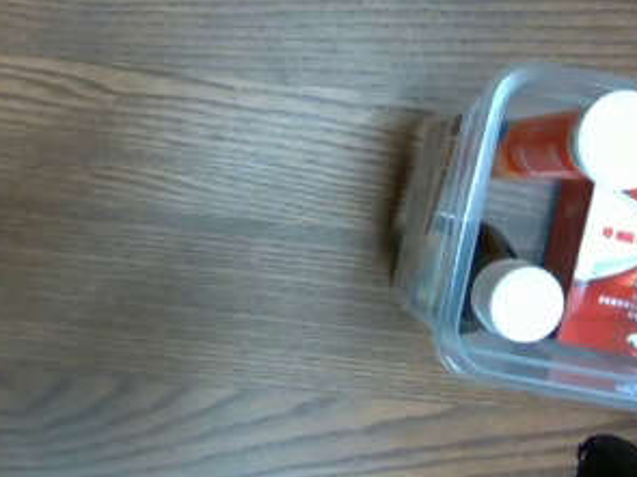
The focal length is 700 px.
Query: Work out how far pixel (128,342) is from the camera's viewpoint. Measure in meters. No need to be exact.
Result: About 0.36 m.
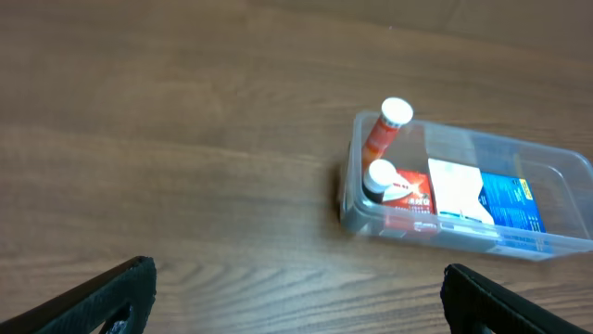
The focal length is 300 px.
Query: Work out how far pixel (558,205) is from the camera's viewpoint. Measure in meters. No need to be exact.
Result: About 0.42 m.
